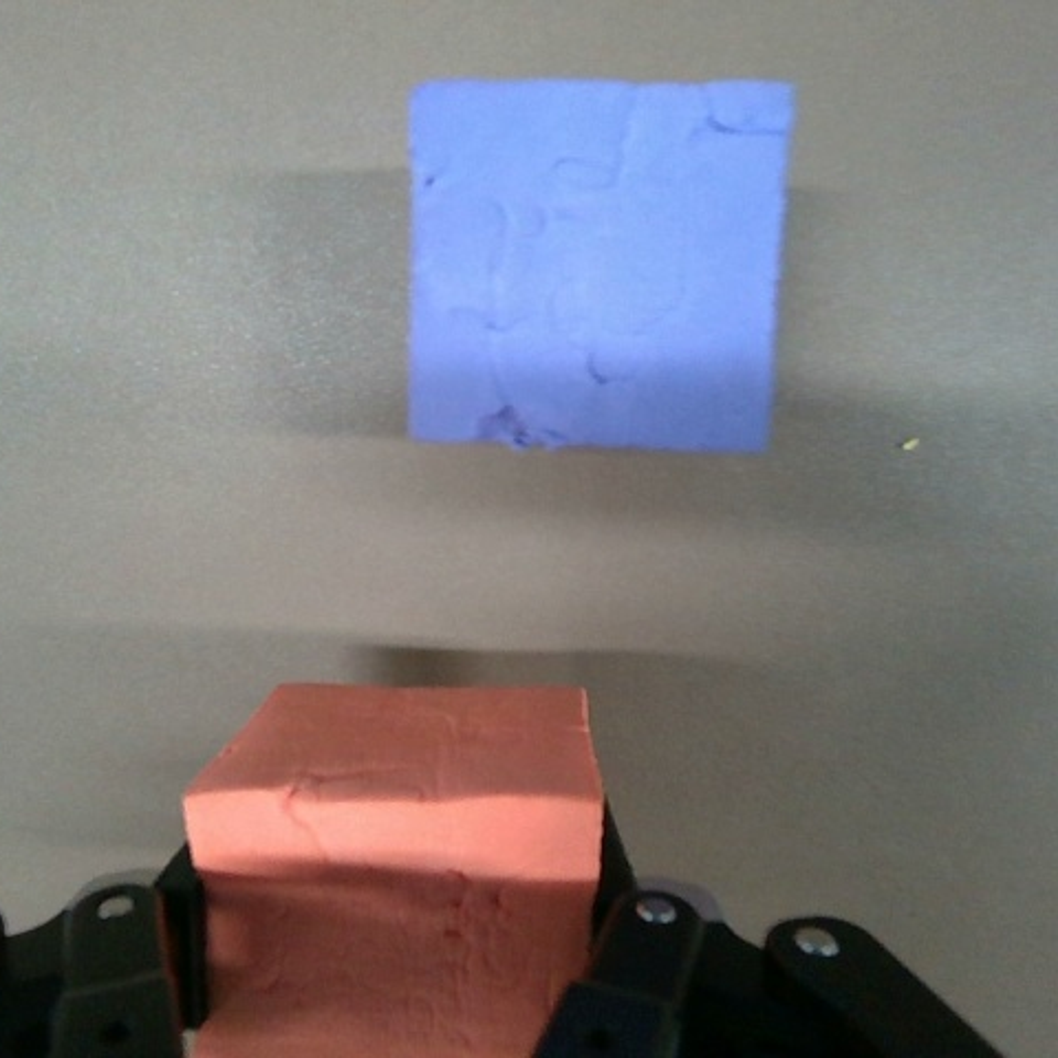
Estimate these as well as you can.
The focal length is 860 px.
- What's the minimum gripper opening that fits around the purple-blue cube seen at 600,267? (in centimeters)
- About 6.1 cm, judging by the image.
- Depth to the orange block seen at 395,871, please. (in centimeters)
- The depth is 12.1 cm.
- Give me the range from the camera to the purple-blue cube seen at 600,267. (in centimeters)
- 14.2 cm.
